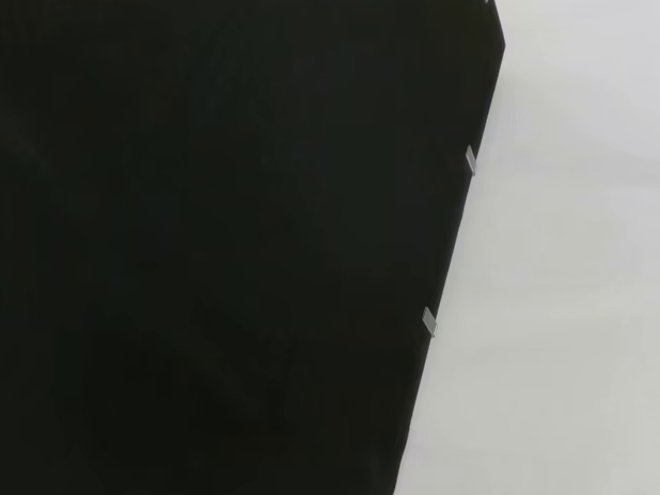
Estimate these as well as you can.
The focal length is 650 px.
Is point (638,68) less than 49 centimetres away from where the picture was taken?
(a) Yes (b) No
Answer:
b
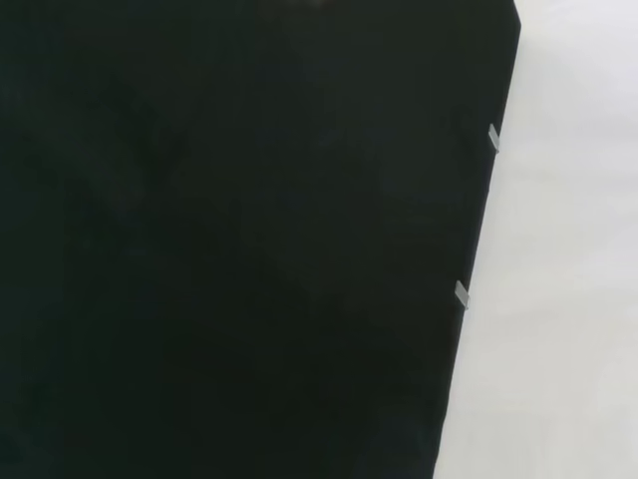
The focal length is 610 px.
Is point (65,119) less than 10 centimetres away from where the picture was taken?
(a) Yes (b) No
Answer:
b
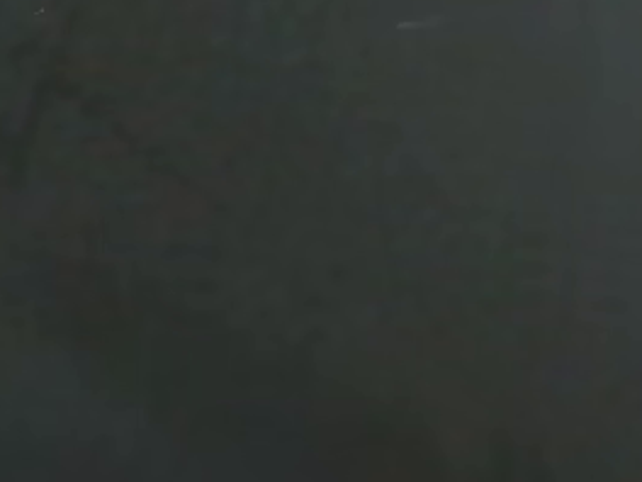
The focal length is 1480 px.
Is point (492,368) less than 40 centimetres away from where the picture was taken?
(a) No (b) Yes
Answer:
a
